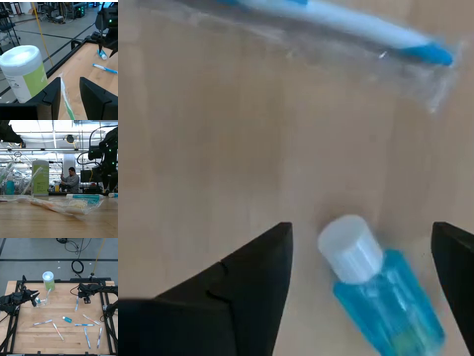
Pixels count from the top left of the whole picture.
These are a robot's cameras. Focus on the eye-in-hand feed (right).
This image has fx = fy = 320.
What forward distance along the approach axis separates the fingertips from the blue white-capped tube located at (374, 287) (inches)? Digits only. 0.7
